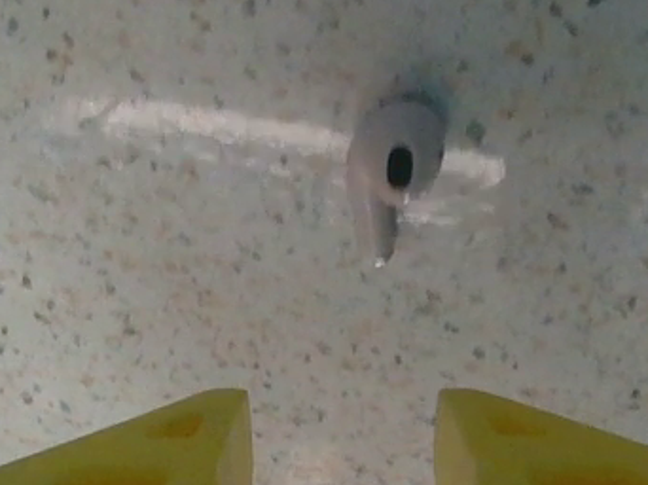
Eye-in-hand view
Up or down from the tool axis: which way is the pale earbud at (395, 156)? Up.
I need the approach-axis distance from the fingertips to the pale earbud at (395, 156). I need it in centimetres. 2.6cm.
